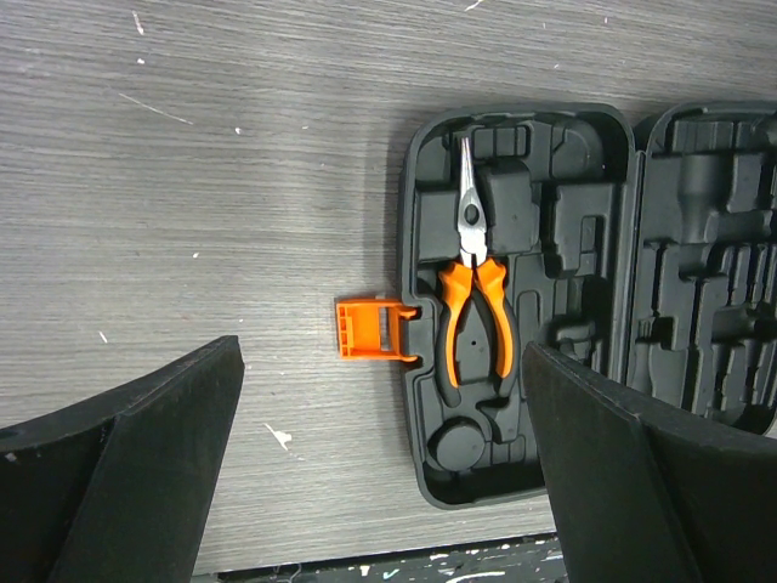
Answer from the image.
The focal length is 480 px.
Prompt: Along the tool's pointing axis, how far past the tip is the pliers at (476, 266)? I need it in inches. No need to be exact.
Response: 4

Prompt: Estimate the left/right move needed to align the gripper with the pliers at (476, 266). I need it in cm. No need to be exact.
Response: right: 6

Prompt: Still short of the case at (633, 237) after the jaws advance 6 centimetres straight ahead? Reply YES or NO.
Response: YES

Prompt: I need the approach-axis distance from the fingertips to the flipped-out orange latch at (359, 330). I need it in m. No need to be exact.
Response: 0.09

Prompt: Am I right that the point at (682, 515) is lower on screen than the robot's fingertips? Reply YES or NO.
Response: YES

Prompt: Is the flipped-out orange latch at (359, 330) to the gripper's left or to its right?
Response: left

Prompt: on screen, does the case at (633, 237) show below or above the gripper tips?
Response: above

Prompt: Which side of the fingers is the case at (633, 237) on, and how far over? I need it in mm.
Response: right: 158

